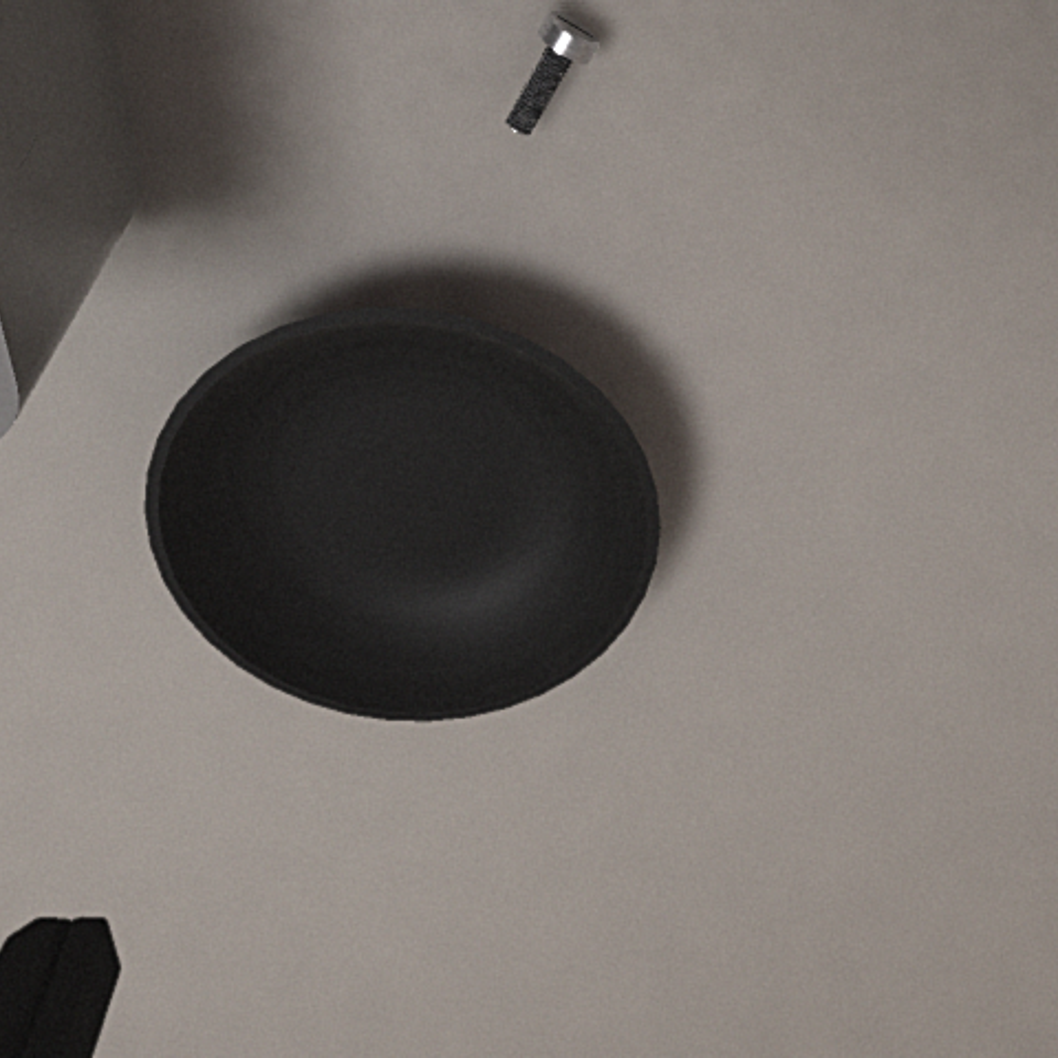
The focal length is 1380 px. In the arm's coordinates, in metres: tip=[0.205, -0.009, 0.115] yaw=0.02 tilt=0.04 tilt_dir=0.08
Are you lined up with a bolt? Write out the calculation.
Bolt: at (552, 67)
Spot straight below the gripper: (568, 50)
Gap right in the image: about -0.003 m
Gap up in the image: about -0.005 m
Image right, in the arm's axes = (cos(yaw), sin(yaw)) = (cos(0.02), sin(0.02)) = (1.000, 0.020)
Image up, in the arm's axes = (-sin(yaw), cos(yaw)) = (-0.020, 1.000)
Move = gap right * image right + gap up * image up = -0.003 * (1.000, 0.020) + (-0.005) * (-0.020, 1.000) = (-0.003, -0.005) m
New position = tip + move = (0.205, -0.009) + (-0.003, -0.005) = (0.202, -0.014) m
Length of the move = sqrt((-0.003)^2 + (-0.005)^2) = 0.006 m
Lined up (within 0.02 m)? 0.006 < 0.02, so yes
